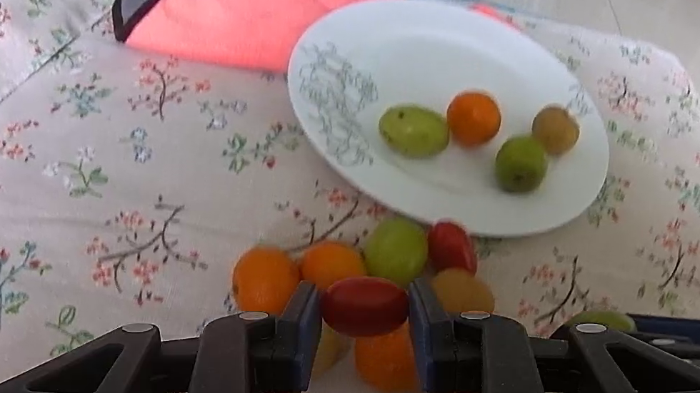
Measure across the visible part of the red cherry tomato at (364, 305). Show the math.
True size ~ 1.7 cm
Edges: (364, 277), (364, 337)
Apparent size = 337 - 277 = 60 px
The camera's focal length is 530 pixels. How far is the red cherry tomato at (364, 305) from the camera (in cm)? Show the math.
Distance from the camera = focal length * true size / apparent size = 530 * 1.7 / 60 = 15.0 cm
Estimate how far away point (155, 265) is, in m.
0.223
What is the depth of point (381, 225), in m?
0.238
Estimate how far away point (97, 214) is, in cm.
23.4
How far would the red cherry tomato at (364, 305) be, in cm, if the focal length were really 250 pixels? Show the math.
Distance from the camera = focal length * true size / apparent size = 250 * 1.7 / 60 = 7.1 cm
